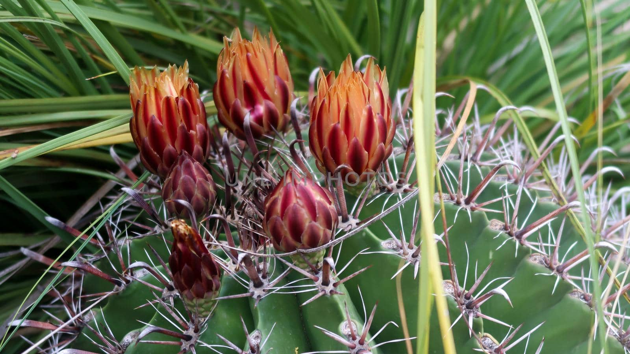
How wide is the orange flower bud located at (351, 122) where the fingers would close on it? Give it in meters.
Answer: 0.029
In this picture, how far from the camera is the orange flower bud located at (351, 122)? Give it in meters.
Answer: 0.226
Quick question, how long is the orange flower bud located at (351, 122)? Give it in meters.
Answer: 0.045
